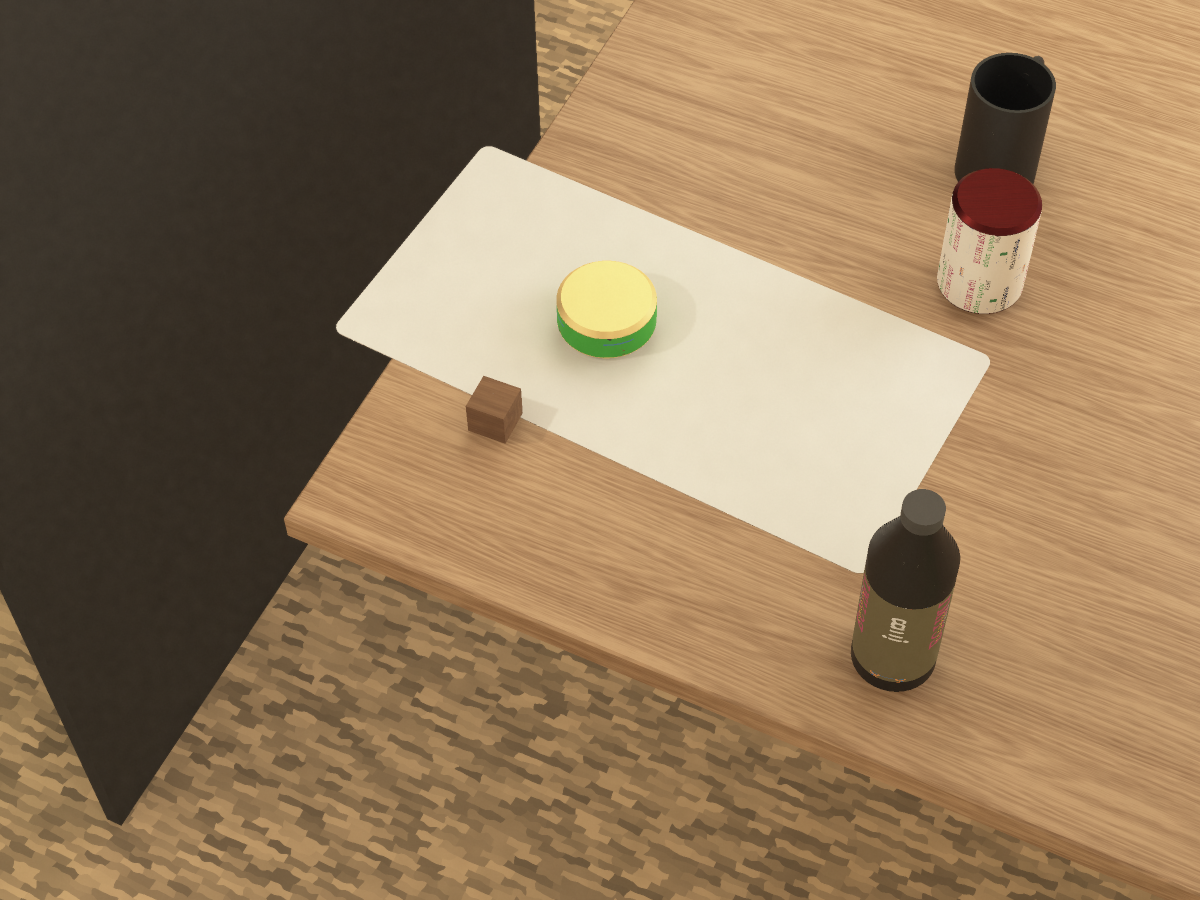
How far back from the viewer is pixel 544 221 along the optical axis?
6.109 ft

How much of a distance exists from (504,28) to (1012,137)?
1058 millimetres

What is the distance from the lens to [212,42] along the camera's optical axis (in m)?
2.029

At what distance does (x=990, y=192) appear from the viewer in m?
1.730

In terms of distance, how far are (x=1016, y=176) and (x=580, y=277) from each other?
373mm

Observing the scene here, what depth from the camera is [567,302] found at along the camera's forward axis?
5.784 ft

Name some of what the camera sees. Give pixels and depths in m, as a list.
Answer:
- can (988, 240): 1.716 m
- bottle (905, 595): 1.474 m

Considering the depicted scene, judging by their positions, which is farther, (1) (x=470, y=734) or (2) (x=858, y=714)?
(1) (x=470, y=734)

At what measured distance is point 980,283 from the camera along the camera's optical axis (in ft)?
5.774

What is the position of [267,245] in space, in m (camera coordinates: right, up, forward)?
(-0.364, 0.224, 2.296)

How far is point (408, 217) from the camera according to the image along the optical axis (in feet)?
8.646

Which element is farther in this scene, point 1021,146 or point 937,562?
point 1021,146

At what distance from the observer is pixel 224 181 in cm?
215.2

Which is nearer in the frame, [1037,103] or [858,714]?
[858,714]

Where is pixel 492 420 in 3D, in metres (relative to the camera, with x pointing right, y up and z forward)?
(-0.087, 0.024, 1.703)

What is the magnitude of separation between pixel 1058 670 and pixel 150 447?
1041 millimetres

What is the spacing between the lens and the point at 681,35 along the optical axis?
1.997m

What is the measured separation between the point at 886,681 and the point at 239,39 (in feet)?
3.135
